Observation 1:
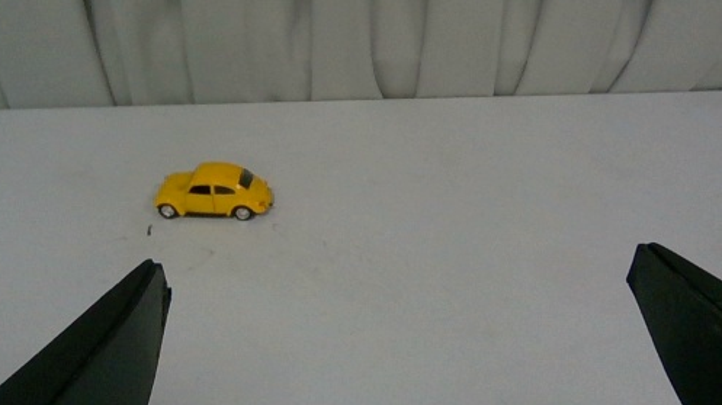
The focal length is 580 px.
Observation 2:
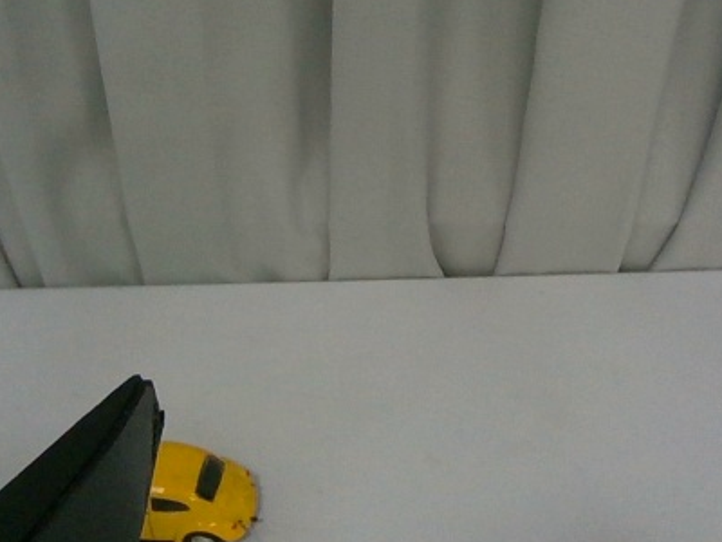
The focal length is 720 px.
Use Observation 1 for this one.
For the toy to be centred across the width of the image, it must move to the right.
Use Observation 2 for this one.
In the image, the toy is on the left.
